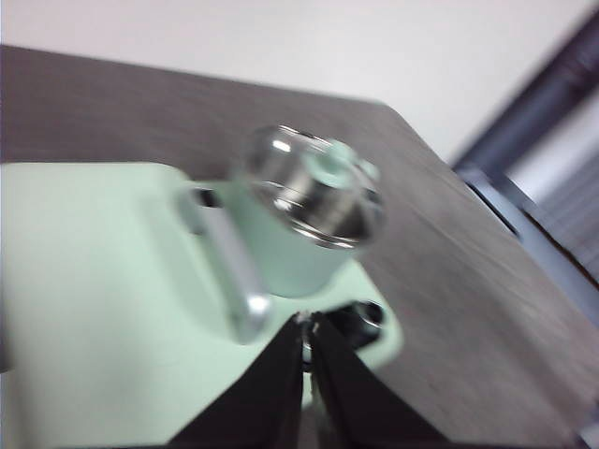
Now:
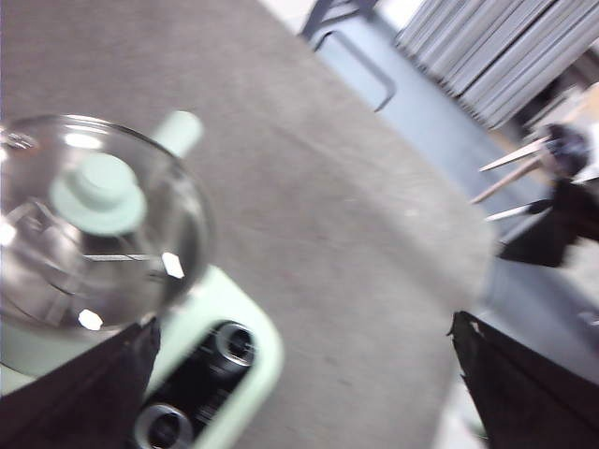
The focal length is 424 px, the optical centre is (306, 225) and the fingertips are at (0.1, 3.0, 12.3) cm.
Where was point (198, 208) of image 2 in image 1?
[377, 209]
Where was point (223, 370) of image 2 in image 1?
[356, 330]
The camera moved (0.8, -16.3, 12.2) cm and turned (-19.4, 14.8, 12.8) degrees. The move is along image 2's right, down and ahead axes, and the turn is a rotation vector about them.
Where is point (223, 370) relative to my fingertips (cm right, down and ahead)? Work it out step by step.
Same point in image 1: (356, 330)
Lens distortion: small
Without the rotation = (356, 330) rotated by (19.4, -14.8, -12.8) degrees = (251, 184)
Shift in y = 184 - 370 = -186 px
Pixels from centre = 184 - 225 = -41 px
Depth = (focal length * move down - pixels from centre * move ahead) / shift = (424 * (-16.3) - (-41) * 12.2) / (-186) = (-6911.2 - (-500.2)) / (-186) = -6411 / (-186) = 34.5 cm
Right of the camera = (x - centre x) * depth / focal length = (223 - 306) * 34.5 / 424 = -6.8 cm
Down from the camera = (y - centre y) * depth / focal length = (370 - 225) * 34.5 / 424 = 11.8 cm
From the fingertips = (right, down, depth) - fingertips = (-6.8, 11.8, 34.5) - (0.1, 3.0, 12.3) = (-6.9, 8.8, 22.2) cm
Is that point where the fingertips would close? no
